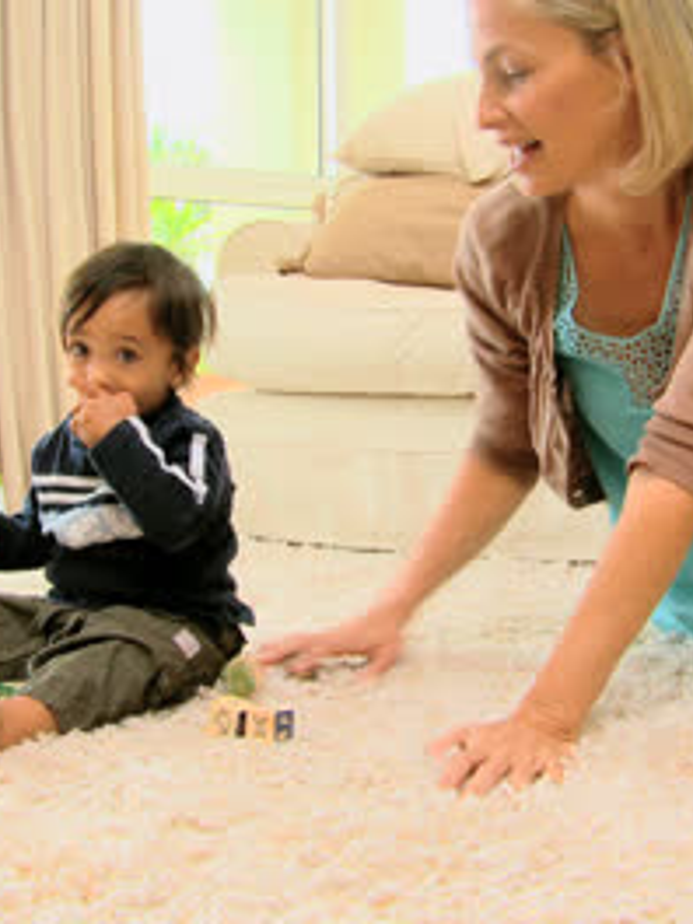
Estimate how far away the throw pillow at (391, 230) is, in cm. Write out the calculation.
Opposite edges: (301, 270), (482, 189)
Real span ≈ 38.9 cm
Span in the image = √((482 - 301)² + (270 - 189)²) = 198 px
Focal length ≈ 1260 px
Distance from the camera = focal length × real span / span in the image = 1260 × 38.9 / 198 = 247.5 cm
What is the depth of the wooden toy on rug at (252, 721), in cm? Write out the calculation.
Opposite edges: (209, 710), (296, 728)
Real span ≈ 7.8 cm
Span in the image = √((296 - 209)² + (728 - 710)²) = 89 px
Distance from the camera = focal length × real span / span in the image = 1260 × 7.8 / 89 = 110.4 cm
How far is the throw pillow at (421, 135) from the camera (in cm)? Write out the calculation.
Opposite edges: (335, 155), (507, 155)
Real span ≈ 35.9 cm
Span in the image = 507 - 335 = 172 px
Distance from the camera = focal length × real span / span in the image = 1260 × 35.9 / 172 = 263.0 cm
